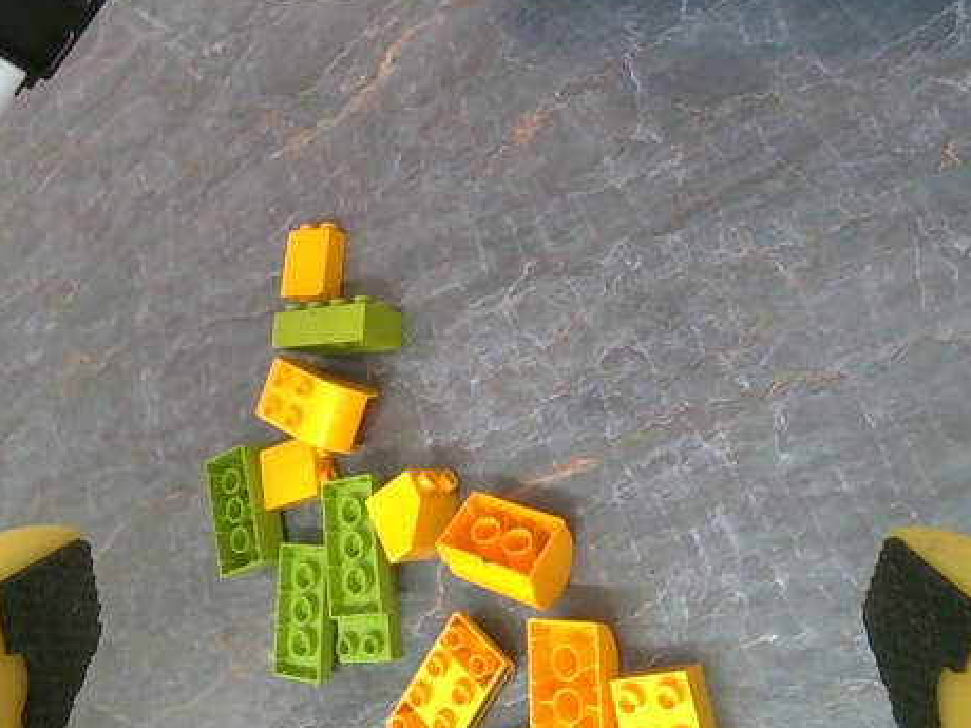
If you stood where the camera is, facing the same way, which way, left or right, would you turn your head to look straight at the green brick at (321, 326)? left
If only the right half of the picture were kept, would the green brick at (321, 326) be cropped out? yes
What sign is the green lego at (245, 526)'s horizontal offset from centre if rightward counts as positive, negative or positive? negative
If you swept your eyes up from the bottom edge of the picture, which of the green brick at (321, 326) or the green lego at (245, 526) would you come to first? the green lego
